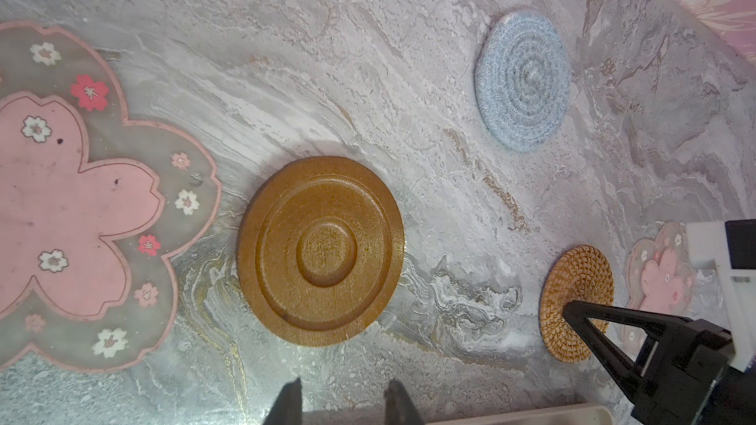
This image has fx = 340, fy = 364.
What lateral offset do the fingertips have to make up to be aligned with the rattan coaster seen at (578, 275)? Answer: 22.8 cm right
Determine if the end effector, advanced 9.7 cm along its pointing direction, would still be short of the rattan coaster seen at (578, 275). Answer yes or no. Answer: Yes
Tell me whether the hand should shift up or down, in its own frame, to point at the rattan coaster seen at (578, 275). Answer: Down
